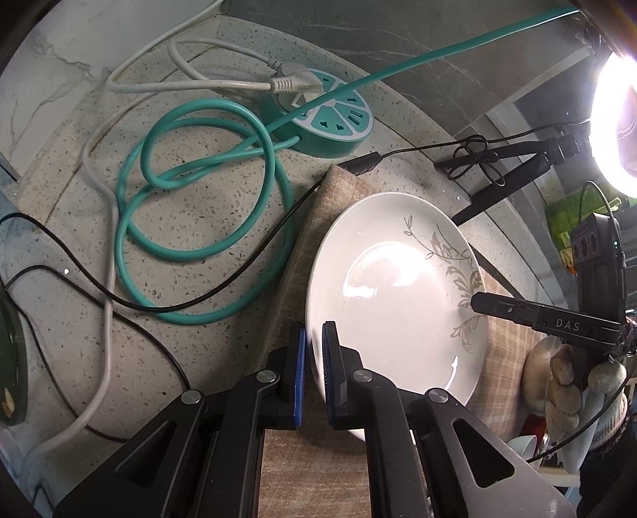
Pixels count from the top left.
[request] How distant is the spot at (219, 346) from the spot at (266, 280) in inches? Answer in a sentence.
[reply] It's about 2.3 in.
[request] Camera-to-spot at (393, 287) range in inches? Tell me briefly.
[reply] 7.0 in, roughly.
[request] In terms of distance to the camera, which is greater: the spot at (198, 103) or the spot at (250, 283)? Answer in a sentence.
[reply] It would be the spot at (250, 283).
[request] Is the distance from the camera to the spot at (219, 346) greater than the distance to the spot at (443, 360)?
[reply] no
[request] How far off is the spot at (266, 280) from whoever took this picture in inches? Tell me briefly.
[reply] Depth: 6.7 in.
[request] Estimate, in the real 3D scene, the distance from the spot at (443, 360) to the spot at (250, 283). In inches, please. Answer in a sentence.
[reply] My estimate is 6.8 in.
